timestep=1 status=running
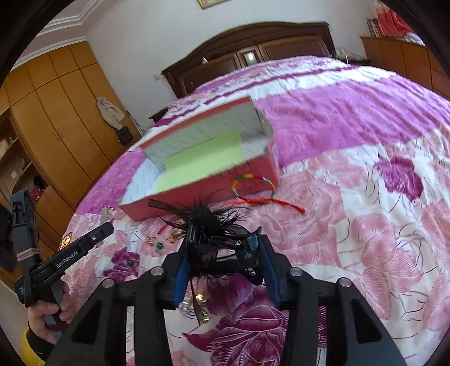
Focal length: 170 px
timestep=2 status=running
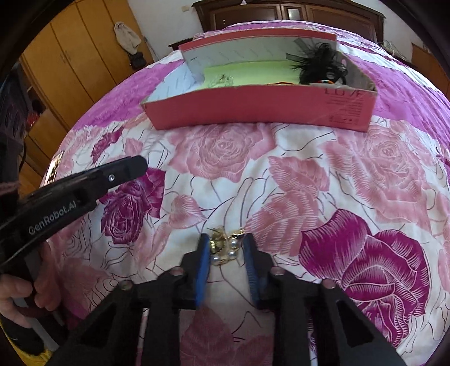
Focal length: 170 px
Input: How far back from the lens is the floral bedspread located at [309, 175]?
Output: about 122mm
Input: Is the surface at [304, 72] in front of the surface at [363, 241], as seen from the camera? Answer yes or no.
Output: no
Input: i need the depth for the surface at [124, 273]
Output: about 116mm
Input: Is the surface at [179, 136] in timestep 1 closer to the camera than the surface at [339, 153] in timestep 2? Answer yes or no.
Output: no
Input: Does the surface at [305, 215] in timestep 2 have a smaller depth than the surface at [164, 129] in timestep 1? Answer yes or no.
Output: yes
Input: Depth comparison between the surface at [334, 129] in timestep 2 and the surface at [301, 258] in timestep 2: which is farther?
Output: the surface at [334, 129] in timestep 2
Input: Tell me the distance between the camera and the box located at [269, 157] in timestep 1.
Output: about 187mm
